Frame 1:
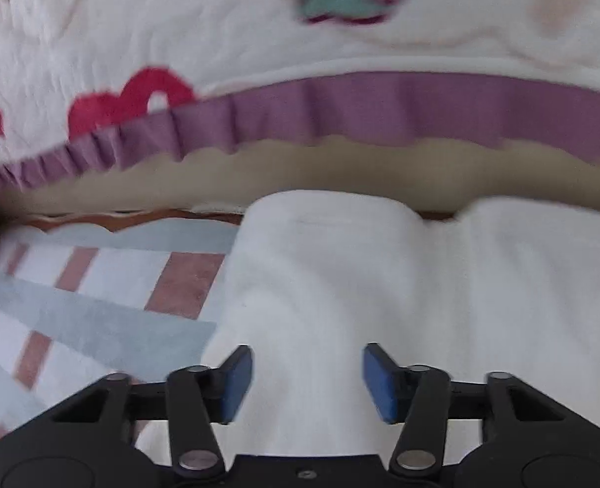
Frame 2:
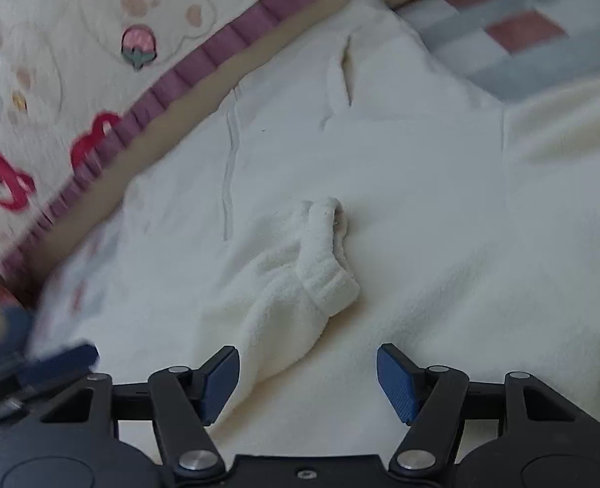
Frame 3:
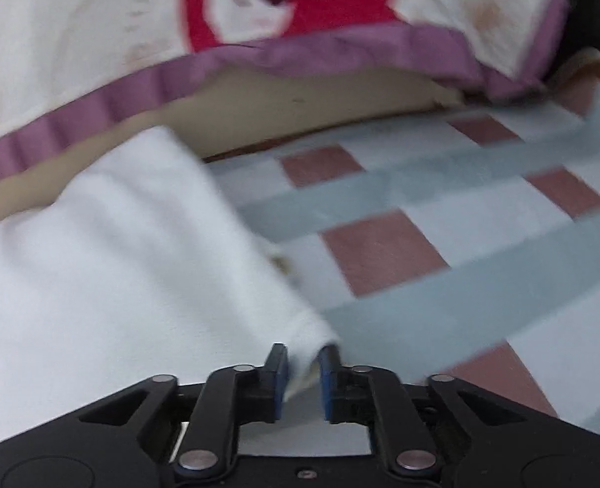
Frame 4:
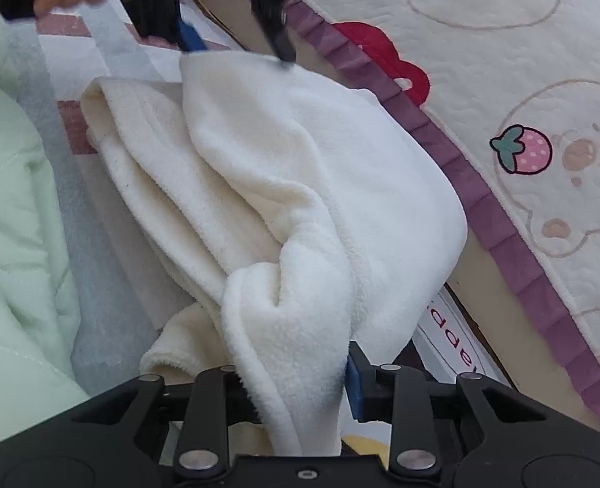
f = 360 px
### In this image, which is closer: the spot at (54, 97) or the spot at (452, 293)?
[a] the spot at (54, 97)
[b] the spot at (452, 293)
a

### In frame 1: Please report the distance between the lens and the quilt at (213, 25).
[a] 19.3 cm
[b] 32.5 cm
a

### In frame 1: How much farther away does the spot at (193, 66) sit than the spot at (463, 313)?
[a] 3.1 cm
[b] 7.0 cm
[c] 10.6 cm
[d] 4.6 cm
a

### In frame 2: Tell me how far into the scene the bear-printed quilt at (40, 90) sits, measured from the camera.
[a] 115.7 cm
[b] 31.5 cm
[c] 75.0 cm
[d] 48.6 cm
d

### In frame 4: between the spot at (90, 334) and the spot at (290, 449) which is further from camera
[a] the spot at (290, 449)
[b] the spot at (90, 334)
b

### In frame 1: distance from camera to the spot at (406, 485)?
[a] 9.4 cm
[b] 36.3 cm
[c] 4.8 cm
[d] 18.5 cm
c

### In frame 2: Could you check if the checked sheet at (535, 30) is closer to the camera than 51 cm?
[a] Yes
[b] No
a

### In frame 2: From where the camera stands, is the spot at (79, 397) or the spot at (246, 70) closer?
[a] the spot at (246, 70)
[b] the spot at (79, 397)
b

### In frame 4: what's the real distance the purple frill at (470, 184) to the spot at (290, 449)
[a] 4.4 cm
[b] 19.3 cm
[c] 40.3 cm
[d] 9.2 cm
c

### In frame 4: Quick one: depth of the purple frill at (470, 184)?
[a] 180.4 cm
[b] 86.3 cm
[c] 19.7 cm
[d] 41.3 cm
d

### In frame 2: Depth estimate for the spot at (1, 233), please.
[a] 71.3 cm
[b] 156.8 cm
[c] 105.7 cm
a

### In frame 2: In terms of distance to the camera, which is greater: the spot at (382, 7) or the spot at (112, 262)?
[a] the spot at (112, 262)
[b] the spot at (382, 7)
a

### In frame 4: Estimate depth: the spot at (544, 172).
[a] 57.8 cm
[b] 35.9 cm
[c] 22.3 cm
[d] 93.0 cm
b

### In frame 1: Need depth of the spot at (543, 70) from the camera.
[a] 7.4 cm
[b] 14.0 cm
b

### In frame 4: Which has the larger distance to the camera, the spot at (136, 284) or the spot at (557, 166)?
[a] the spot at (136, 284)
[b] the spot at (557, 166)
b

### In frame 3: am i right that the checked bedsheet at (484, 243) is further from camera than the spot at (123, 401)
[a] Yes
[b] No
a

